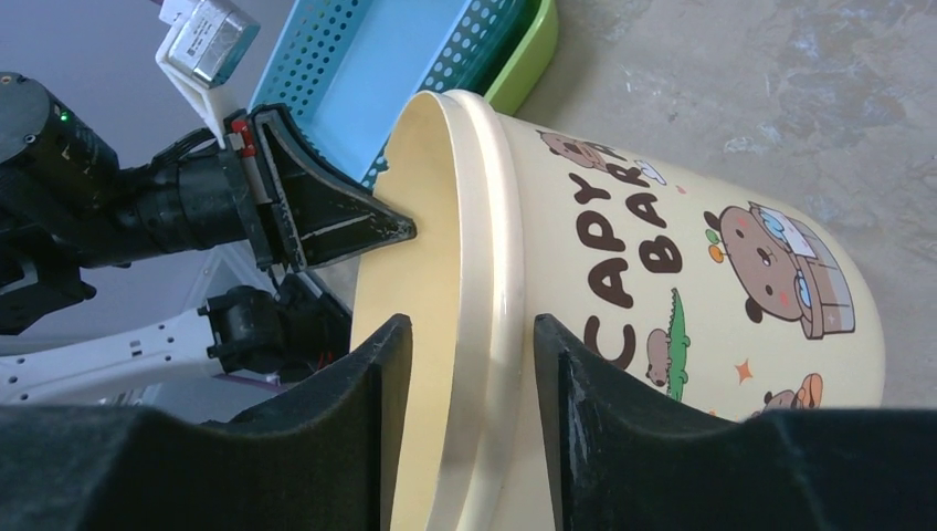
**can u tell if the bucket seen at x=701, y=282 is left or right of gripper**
Right.

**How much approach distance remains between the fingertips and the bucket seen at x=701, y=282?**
0.036 meters.

